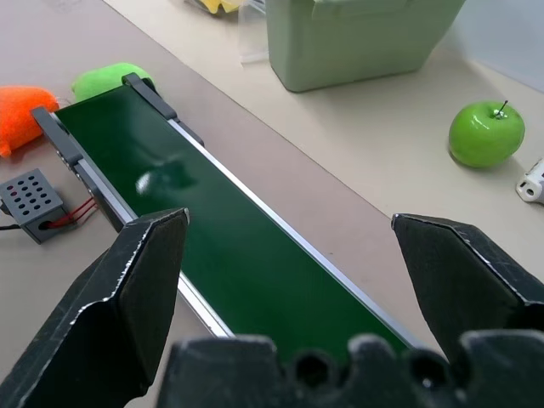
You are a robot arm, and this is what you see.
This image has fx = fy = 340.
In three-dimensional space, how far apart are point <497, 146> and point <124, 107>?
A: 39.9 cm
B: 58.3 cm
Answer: A
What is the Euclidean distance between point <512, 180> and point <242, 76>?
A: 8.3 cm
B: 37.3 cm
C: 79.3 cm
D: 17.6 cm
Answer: B
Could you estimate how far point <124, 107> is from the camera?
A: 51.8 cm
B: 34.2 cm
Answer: B
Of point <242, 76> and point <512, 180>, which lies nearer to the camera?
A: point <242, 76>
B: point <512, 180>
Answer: B
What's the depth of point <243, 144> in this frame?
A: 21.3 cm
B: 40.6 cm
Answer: B
